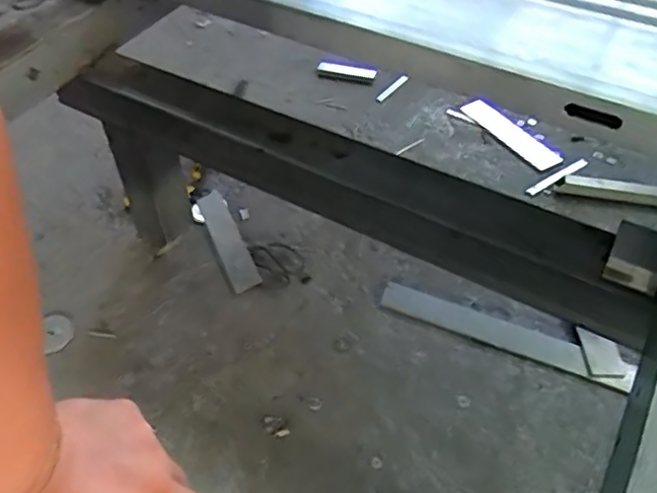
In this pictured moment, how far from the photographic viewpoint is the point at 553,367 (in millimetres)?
981

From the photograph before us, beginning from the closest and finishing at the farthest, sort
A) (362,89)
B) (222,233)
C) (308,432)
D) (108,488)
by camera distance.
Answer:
(108,488) < (308,432) < (222,233) < (362,89)

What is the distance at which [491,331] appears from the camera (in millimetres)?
1016

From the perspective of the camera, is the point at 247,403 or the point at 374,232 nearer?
the point at 374,232

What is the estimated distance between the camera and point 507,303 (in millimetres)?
1040

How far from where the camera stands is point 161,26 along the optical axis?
157.3 centimetres

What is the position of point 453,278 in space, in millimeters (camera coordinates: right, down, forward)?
(217, 55, 1066)

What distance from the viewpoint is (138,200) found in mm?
1038

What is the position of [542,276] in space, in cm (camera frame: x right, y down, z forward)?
(23.5, 3.3, 68.2)

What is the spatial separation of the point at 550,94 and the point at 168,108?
19.56 inches

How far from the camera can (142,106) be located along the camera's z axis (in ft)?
2.78

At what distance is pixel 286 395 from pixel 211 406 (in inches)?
4.60

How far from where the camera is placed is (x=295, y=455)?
0.86 m

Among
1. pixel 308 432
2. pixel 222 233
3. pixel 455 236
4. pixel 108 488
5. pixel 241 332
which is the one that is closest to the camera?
pixel 108 488

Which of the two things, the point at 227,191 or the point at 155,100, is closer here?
the point at 155,100

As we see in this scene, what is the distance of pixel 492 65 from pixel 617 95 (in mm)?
134

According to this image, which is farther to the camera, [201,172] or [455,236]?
[201,172]

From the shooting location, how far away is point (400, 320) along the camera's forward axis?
1.02 m

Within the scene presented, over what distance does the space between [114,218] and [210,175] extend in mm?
210

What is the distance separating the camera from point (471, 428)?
912 millimetres

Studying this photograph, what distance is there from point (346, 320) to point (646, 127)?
53.6cm

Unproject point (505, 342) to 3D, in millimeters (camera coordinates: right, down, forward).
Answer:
(285, 155, 1002)

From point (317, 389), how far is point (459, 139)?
0.66 metres
